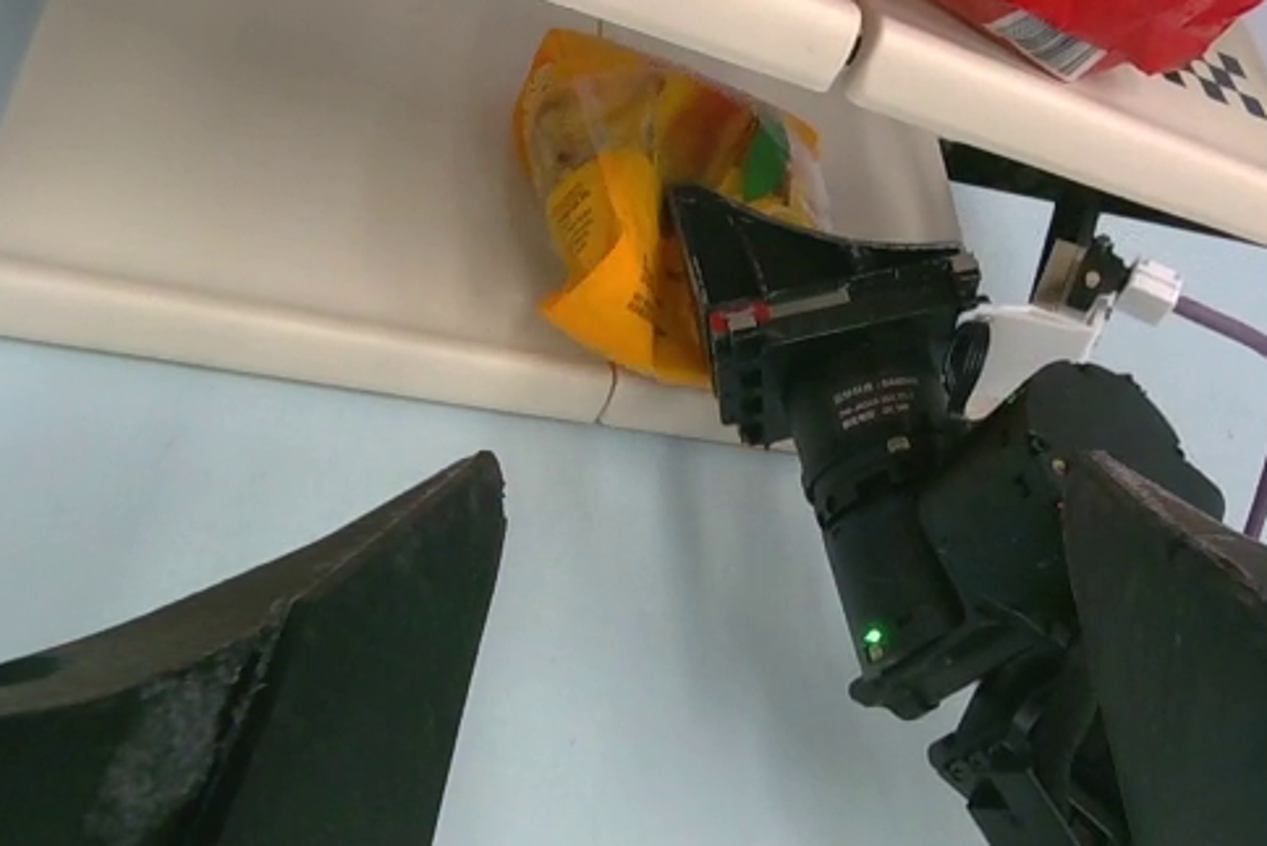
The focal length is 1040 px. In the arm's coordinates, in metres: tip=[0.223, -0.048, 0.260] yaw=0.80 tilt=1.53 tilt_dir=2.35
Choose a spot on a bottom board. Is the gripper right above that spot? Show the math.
Bottom board: pixel (263, 161)
Where the gripper would land: (363, 822)
Error right in the image ~ -0.092 m
Error up in the image ~ 0.219 m
Image right, in the arm's axes = (cos(yaw), sin(yaw)) = (cos(0.80), sin(0.80)) = (0.697, 0.717)
Image up, in the arm's axes = (-sin(yaw), cos(yaw)) = (-0.717, 0.697)
Move = error right * image right + error up * image up = -0.092 * (0.697, 0.717) + 0.219 * (-0.717, 0.697) = (-0.221, 0.087) m
New position = tip + move = (0.223, -0.048) + (-0.221, 0.087) = (0.002, 0.039) m
Length of the move = sqrt((-0.221)**2 + 0.087**2) = 0.238 m
Lined up (within 0.02 m)? 0.238 >= 0.02, so no
